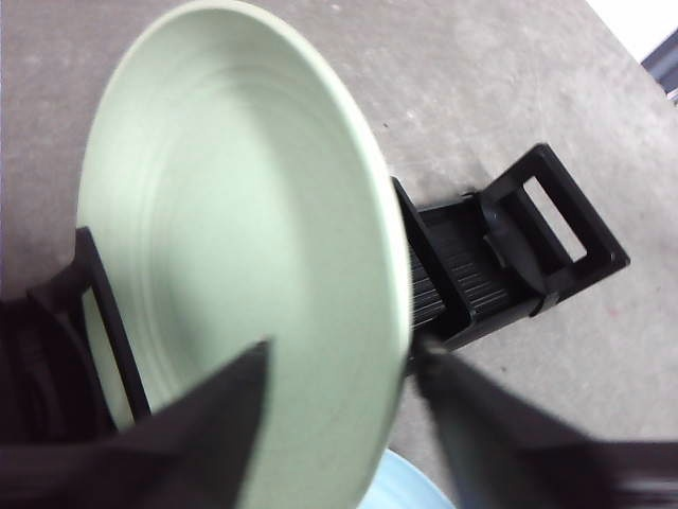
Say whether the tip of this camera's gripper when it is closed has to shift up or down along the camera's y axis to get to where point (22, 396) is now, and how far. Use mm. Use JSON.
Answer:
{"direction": "down", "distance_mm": 36}

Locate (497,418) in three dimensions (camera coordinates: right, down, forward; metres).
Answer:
(0.027, 0.029, 0.087)

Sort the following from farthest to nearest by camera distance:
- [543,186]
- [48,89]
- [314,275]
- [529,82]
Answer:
1. [529,82]
2. [543,186]
3. [48,89]
4. [314,275]

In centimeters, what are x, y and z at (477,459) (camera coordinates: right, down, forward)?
(2.5, 3.9, 9.2)

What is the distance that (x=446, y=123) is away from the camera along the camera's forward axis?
49.1 cm

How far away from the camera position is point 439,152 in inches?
18.25

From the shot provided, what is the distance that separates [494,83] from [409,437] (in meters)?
0.43

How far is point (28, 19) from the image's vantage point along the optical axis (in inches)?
13.77

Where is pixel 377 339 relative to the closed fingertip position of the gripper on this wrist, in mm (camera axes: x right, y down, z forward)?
(9, -2, 7)

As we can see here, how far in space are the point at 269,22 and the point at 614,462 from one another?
0.14 m

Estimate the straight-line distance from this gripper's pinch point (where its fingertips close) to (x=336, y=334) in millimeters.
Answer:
33

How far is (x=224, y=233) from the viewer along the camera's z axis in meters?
0.21

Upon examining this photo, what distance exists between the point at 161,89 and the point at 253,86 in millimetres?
52

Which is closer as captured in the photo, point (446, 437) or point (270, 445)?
point (446, 437)

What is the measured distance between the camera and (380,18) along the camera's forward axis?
0.54 m

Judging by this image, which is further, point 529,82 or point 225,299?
point 529,82

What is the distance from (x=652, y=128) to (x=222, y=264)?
2.315 ft

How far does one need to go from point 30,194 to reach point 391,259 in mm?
260

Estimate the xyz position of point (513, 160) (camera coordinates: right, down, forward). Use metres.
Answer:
(0.175, -0.099, 0.507)

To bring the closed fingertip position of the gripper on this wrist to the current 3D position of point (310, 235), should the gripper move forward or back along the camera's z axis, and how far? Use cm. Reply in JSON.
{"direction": "forward", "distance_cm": 4.1}

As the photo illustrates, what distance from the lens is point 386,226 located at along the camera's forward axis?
13.1cm

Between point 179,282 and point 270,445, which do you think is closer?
point 270,445

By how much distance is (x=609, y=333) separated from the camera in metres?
0.43

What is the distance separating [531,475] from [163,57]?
19.4 cm

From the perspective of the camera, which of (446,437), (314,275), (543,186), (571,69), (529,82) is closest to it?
(446,437)

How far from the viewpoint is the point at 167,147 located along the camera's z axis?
22.2cm

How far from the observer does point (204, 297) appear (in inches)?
8.84
